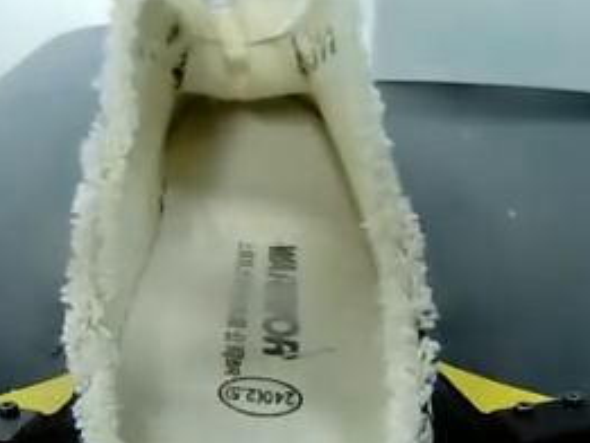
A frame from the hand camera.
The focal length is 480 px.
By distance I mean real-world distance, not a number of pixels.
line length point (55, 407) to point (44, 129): 0.264 m
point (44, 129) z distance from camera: 0.293 m
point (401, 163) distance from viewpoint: 0.251 m
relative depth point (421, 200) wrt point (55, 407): 0.137 m
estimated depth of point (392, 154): 0.261 m
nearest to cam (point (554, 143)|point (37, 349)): point (37, 349)
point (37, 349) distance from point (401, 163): 0.196 m
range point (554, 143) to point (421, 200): 0.137 m
